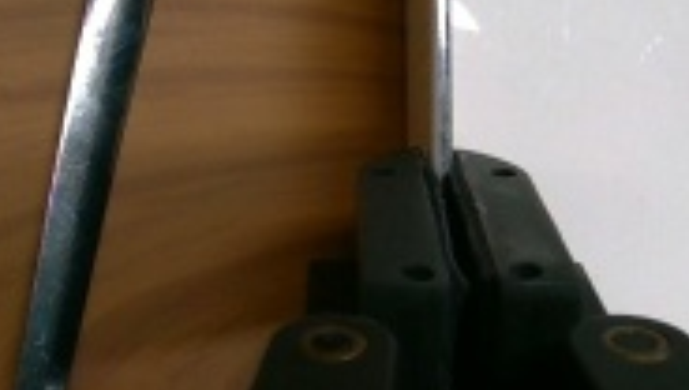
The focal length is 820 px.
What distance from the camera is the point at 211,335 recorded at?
0.104 metres

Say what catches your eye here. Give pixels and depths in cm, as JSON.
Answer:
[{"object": "metal spoon", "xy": [99, 54], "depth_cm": 10.1}]

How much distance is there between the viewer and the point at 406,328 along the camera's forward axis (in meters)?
0.077

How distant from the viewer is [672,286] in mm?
137

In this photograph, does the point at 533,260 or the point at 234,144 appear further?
the point at 234,144

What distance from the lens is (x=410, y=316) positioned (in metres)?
0.077

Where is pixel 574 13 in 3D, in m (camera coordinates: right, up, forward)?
(0.037, 0.029, 0.131)

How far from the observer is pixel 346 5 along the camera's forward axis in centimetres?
11.9

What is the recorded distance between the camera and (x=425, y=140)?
0.354 ft

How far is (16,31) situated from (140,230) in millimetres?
27

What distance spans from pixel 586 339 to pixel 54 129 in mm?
65

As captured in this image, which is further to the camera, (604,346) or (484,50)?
(484,50)

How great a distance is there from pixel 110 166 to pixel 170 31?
1.9 cm

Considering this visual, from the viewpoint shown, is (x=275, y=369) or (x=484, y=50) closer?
(x=275, y=369)

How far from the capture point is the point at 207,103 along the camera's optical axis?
4.21 inches

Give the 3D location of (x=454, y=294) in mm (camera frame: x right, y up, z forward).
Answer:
(11, -10, 81)

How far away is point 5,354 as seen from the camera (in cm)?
9.2
